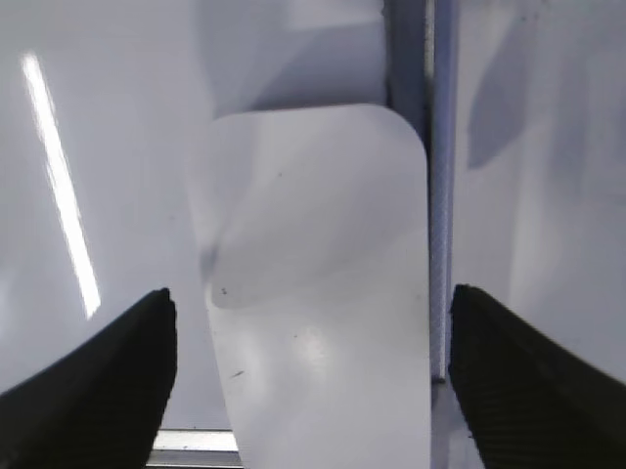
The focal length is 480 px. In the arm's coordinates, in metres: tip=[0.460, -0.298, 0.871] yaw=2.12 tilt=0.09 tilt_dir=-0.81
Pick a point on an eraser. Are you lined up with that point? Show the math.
Eraser: at (317, 283)
Where the gripper would land: (313, 294)
Offset right in the picture ≈ 0.001 m
Offset up in the picture ≈ 0.003 m
Picture right, in the arm's axes = (cos(yaw), sin(yaw)) = (cos(2.12), sin(2.12)) = (-0.522, 0.853)
Picture up, in the arm's axes = (-sin(yaw), cos(yaw)) = (-0.853, -0.522)
Move = offset right · picture right + offset up · picture up = 0.001 · (-0.522, 0.853) + 0.003 · (-0.853, -0.522) = (-0.003, -0.001) m
Target = tip + move = (0.460, -0.298) + (-0.003, -0.001) = (0.457, -0.299) m
Length of the move = √((-0.003)² + (-0.001)²) = 0.003 m
Lined up (within 0.02 m)? 0.003 < 0.02, so yes
